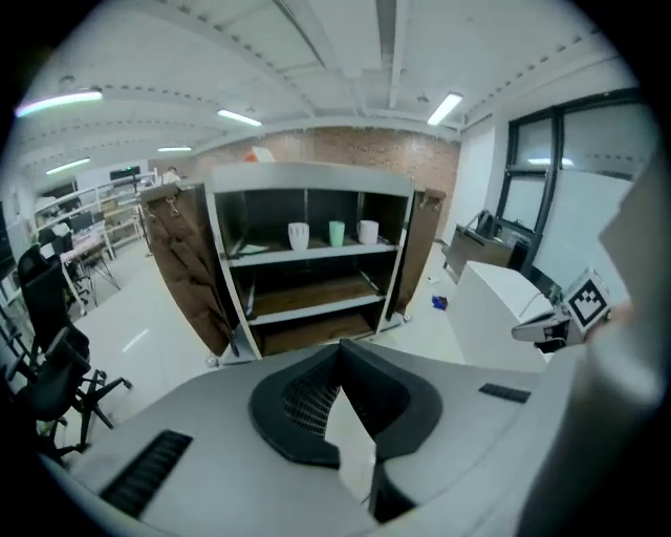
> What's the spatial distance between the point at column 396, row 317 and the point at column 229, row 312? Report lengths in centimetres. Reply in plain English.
105.4 cm
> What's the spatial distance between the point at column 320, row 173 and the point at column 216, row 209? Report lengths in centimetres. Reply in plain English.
34.3 cm
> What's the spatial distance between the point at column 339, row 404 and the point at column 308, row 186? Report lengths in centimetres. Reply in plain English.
101.1 cm
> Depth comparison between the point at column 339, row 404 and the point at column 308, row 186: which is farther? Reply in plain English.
The point at column 339, row 404, it's more distant.
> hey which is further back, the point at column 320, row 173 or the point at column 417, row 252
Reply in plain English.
The point at column 417, row 252 is further.
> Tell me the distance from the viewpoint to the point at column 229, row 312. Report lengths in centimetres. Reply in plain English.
I'd say 61.9 cm.
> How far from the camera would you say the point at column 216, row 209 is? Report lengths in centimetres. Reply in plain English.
Around 40.4 cm.
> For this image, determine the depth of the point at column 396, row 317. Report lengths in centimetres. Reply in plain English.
The point at column 396, row 317 sits about 109.7 cm away.
